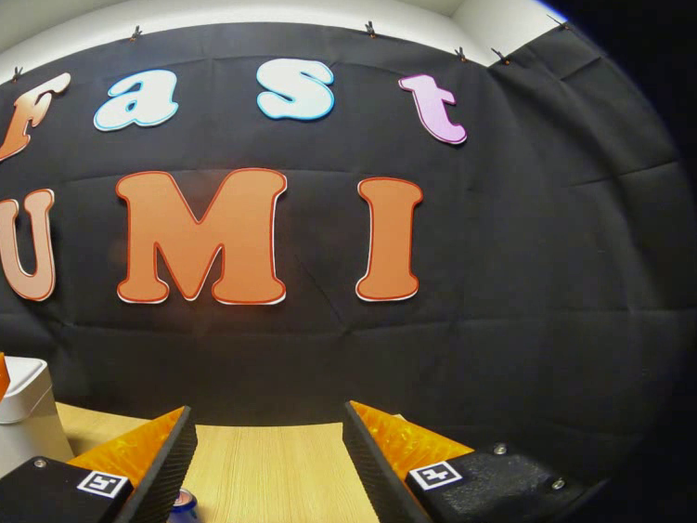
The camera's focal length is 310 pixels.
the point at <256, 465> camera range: 43.6 centimeters.
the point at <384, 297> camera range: 63.7 centimeters.
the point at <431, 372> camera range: 69.4 centimeters.
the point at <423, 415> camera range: 70.4 centimeters.
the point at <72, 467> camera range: 3.8 centimeters.
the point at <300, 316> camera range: 58.5 centimeters.
